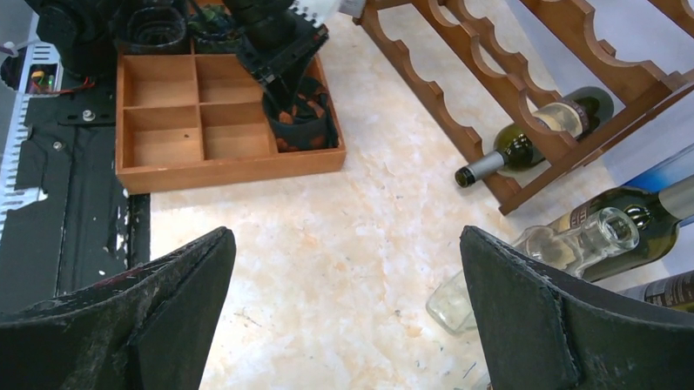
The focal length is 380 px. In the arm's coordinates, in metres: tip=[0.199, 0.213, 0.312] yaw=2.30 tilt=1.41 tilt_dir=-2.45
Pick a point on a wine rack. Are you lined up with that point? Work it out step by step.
Wine rack: pixel (649, 89)
Spot straight below the gripper: (282, 343)
Error right in the picture ≈ 0.287 m
Error up in the picture ≈ 0.188 m
Picture right, in the arm's axes = (cos(yaw), sin(yaw)) = (cos(2.30), sin(2.30)) = (-0.666, 0.746)
Picture up, in the arm's axes = (-sin(yaw), cos(yaw)) = (-0.746, -0.666)
Move = error right · picture right + error up · picture up = 0.287 · (-0.666, 0.746) + 0.188 · (-0.746, -0.666) = (-0.331, 0.089) m
Goal = tip + move = (0.199, 0.213) + (-0.331, 0.089) = (-0.132, 0.302) m
Length of the move = √((-0.331)² + 0.089²) = 0.343 m
Lined up (within 0.02 m)? 0.343 ≥ 0.02, so no
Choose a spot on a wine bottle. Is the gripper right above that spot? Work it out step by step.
Wine bottle: pixel (692, 292)
Spot straight below the gripper: (282, 343)
Error right in the picture ≈ 0.400 m
Error up in the picture ≈ 0.041 m
Picture right, in the arm's axes = (cos(yaw), sin(yaw)) = (cos(2.30), sin(2.30)) = (-0.666, 0.746)
Picture up, in the arm's axes = (-sin(yaw), cos(yaw)) = (-0.746, -0.666)
Move = error right · picture right + error up · picture up = 0.400 · (-0.666, 0.746) + 0.041 · (-0.746, -0.666) = (-0.297, 0.271) m
Goal = tip + move = (0.199, 0.213) + (-0.297, 0.271) = (-0.098, 0.484) m
Length of the move = √((-0.297)² + 0.271²) = 0.402 m
Lined up (within 0.02 m)? 0.402 ≥ 0.02, so no
